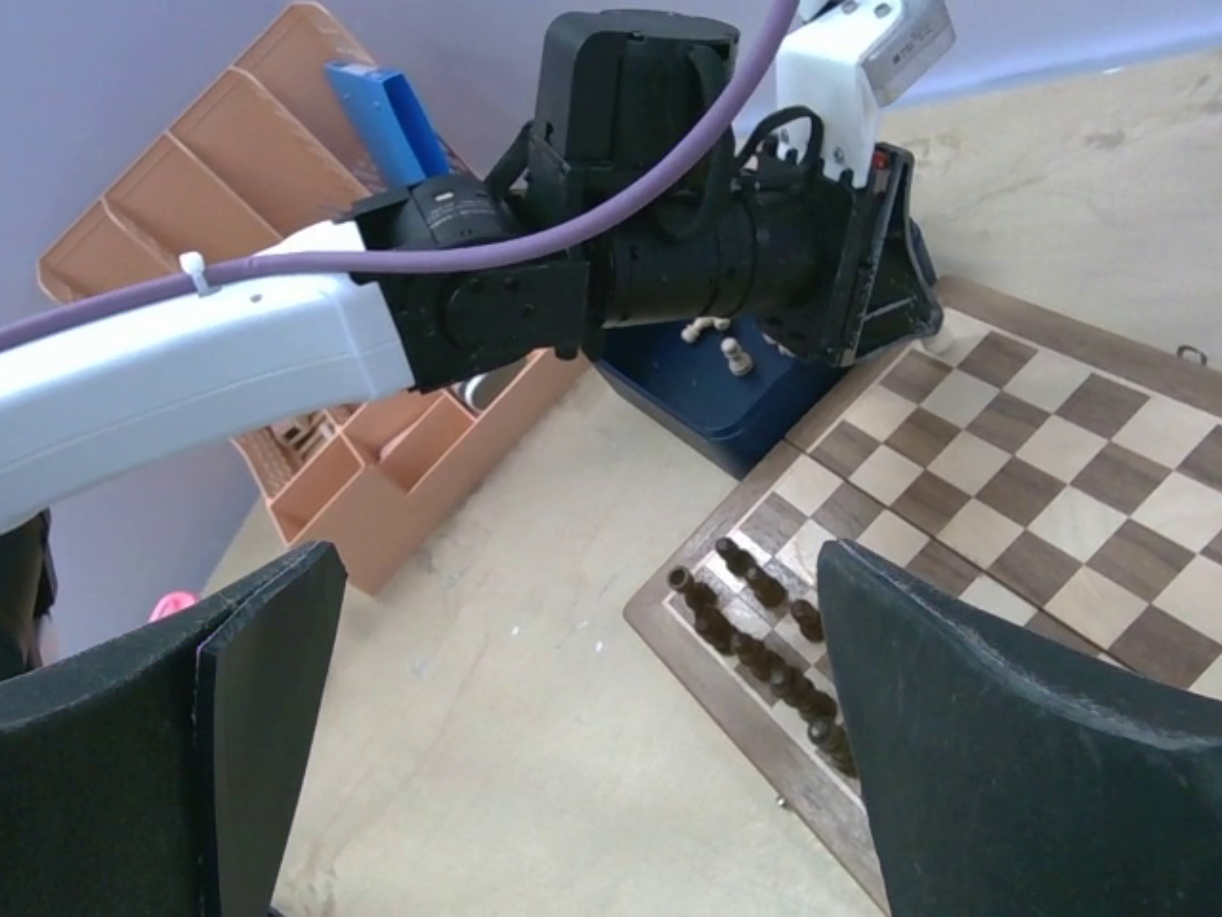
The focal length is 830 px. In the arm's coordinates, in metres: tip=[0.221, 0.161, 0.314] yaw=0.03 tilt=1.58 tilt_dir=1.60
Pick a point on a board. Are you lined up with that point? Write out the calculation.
Board: pixel (1108, 491)
Where the gripper would land if lowered straight down: (965, 893)
Offset right in the image ≈ 0.113 m
Offset up in the image ≈ 0.153 m
Image right, in the arm's axes = (cos(yaw), sin(yaw)) = (cos(0.03), sin(0.03)) = (1.000, 0.030)
Image up, in the arm's axes = (-sin(yaw), cos(yaw)) = (-0.030, 1.000)
Move = offset right × image right + offset up × image up = 0.113 × (1.000, 0.030) + 0.153 × (-0.030, 1.000) = (0.108, 0.156) m
Goal = tip + move = (0.221, 0.161) + (0.108, 0.156) = (0.329, 0.317) m
Length of the move = √(0.108² + 0.156²) = 0.190 m
Lined up (within 0.02 m)? 0.190 ≥ 0.02, so no
